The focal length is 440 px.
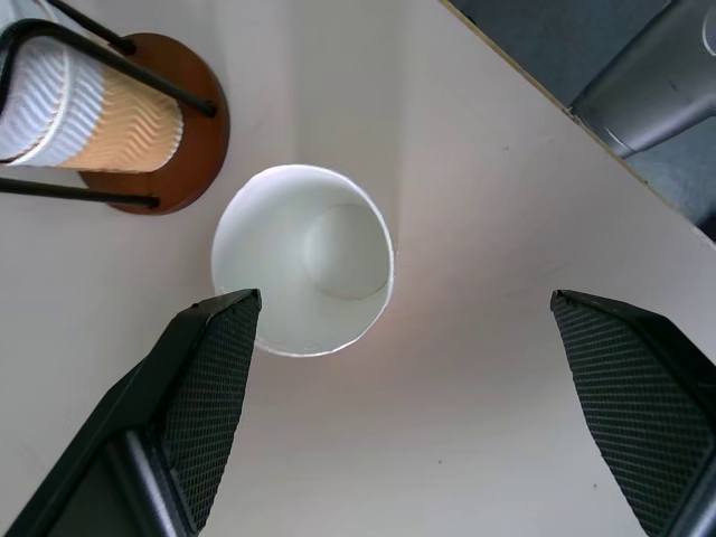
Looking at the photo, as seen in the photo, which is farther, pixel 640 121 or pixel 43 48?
pixel 640 121

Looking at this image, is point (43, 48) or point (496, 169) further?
point (496, 169)

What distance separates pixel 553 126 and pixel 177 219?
0.220 meters

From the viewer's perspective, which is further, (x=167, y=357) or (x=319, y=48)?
(x=319, y=48)

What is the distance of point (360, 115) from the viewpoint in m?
0.240

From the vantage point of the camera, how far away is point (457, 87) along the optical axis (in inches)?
9.00

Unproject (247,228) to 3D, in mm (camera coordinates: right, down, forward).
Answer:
(-46, -18, 185)

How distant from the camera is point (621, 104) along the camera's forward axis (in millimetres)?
427

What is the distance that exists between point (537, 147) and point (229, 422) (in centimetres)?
20.5

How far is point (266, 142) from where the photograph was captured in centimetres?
25.3

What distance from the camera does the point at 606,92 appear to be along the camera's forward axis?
43.9 cm

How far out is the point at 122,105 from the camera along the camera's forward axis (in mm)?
195

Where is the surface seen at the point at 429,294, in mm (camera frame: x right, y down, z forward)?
(39, 13, 242)

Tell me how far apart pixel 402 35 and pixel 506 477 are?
0.810ft

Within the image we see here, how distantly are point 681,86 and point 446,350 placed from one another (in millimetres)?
321

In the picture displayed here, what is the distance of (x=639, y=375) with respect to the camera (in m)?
0.073

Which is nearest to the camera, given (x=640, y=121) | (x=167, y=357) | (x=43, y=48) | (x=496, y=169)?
(x=167, y=357)

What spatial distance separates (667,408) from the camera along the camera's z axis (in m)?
0.066

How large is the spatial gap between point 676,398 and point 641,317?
1.7 centimetres

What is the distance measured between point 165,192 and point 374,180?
122 mm

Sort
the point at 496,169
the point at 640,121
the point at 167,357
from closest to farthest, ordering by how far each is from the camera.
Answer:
the point at 167,357
the point at 496,169
the point at 640,121

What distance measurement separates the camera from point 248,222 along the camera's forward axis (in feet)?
0.603

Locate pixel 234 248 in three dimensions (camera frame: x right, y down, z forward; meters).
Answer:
(-0.051, -0.009, 0.180)
